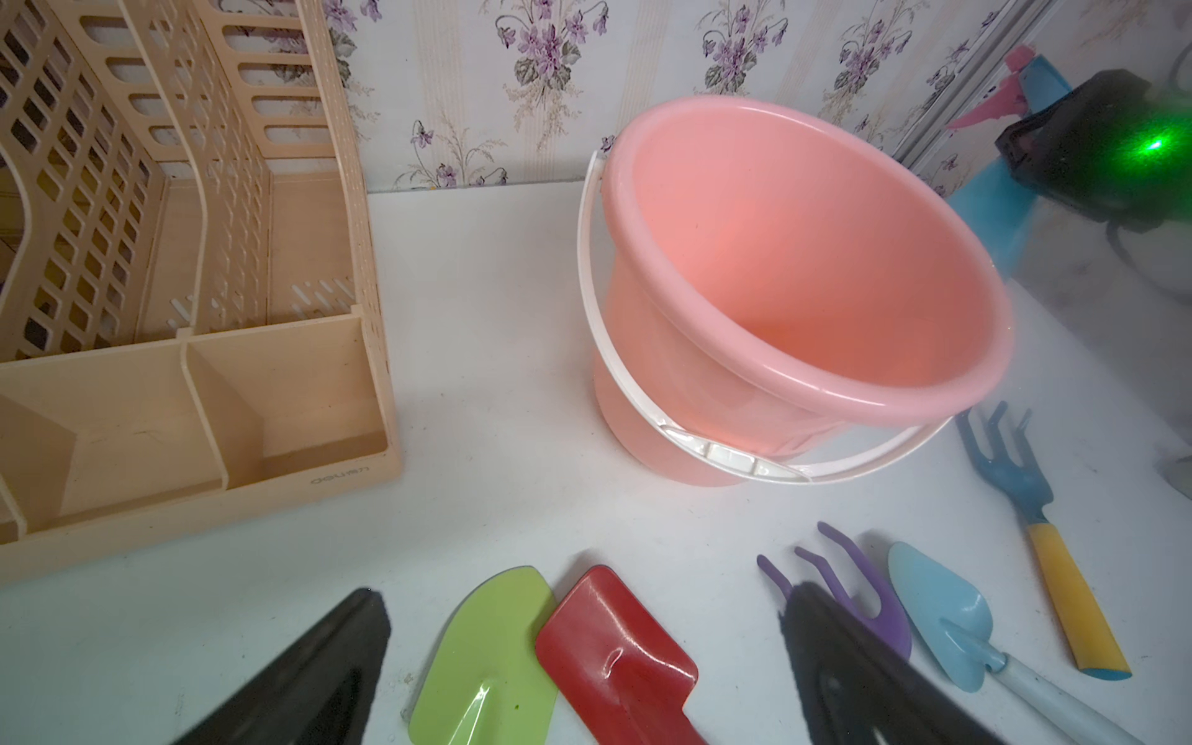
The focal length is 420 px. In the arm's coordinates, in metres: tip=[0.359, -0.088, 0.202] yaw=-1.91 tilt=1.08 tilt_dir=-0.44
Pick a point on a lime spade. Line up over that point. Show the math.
Lime spade: pixel (483, 663)
Spot straight below the gripper: (531, 648)
Gap right in the image ≈ -0.026 m
Gap up in the image ≈ -0.007 m
Image right, in the arm's axes = (cos(yaw), sin(yaw)) = (cos(-1.91), sin(-1.91)) = (-0.333, -0.943)
Image up, in the arm's axes = (-sin(yaw), cos(yaw)) = (0.943, -0.333)
Move = gap right × image right + gap up × image up = -0.026 × (-0.333, -0.943) + (-0.007) × (0.943, -0.333) = (0.002, 0.027) m
Goal = tip + move = (0.359, -0.088) + (0.002, 0.027) = (0.361, -0.061) m
Length of the move = √(0.002² + 0.027²) = 0.027 m
Already lined up (within 0.02 m)? 0.027 ≥ 0.02, so no
